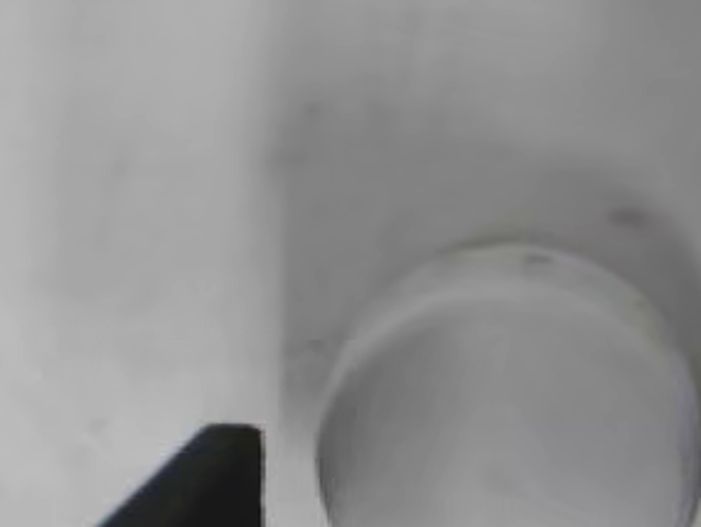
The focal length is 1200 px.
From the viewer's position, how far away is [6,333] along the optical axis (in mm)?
146

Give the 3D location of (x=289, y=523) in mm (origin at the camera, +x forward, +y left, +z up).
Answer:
(144, 7, -30)

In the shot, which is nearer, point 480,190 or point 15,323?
point 480,190

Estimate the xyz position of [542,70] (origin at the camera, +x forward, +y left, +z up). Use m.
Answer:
(0.119, -0.019, 0.019)

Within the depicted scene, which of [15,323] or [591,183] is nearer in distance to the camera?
[591,183]

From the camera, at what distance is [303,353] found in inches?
5.37

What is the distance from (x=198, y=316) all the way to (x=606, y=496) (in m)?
0.049

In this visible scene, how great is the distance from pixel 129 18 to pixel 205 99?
0.037 feet

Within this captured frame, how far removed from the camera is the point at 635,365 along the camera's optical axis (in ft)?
0.403

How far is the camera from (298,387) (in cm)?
13.8

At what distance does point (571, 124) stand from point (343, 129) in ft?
0.079

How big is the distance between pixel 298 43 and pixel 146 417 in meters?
0.048

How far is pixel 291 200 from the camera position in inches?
5.16

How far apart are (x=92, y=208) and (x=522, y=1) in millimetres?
53

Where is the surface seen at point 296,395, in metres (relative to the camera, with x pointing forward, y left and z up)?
(0.138, 0.006, -0.015)

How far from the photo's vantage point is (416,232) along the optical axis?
128mm

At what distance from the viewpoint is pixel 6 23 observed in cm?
13.4

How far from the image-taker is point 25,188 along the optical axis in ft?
0.457

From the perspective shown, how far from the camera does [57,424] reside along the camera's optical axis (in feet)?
0.485
